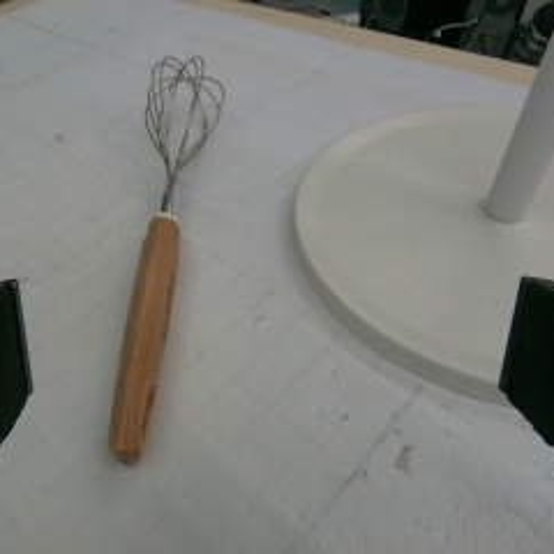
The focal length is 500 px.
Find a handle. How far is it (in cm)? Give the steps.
Location: (146, 326)
Opposite edges: (126, 334), (165, 342)
Size in the image = √((165 - 126)² + (342 - 334)²) = 40 px
True size ≈ 1.6 cm
Distance from the camera = focal length · true size / size in the image = 500 · 1.6 / 40 = 20.0 cm
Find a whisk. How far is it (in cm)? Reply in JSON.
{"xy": [183, 105], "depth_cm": 37.9}
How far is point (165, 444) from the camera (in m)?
0.192
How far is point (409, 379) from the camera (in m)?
0.200
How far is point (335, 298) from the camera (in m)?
0.220
